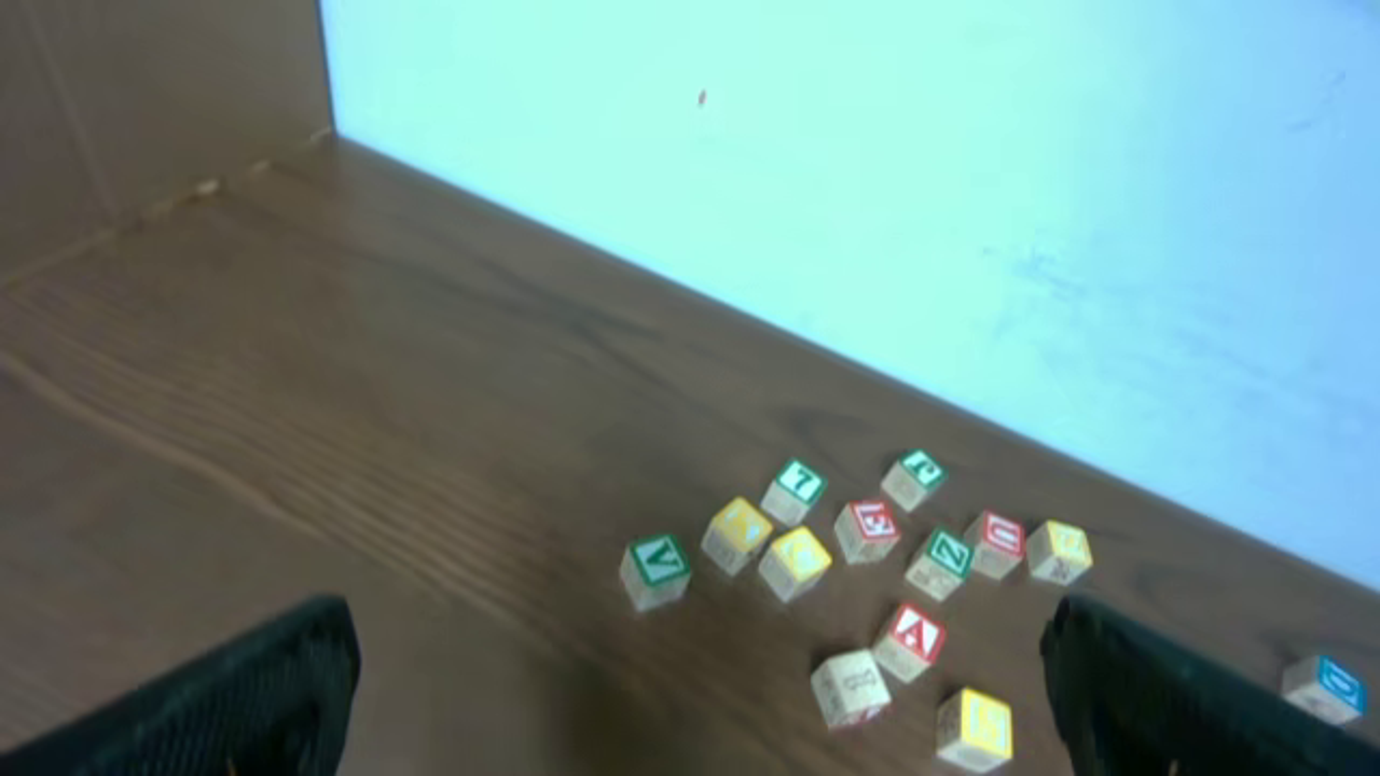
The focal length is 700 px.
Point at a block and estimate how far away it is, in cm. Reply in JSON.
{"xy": [740, 529], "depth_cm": 43.7}
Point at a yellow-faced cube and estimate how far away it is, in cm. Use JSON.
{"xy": [792, 567], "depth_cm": 42.6}
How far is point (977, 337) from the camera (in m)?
0.571
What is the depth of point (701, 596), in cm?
43.2
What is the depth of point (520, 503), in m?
0.447
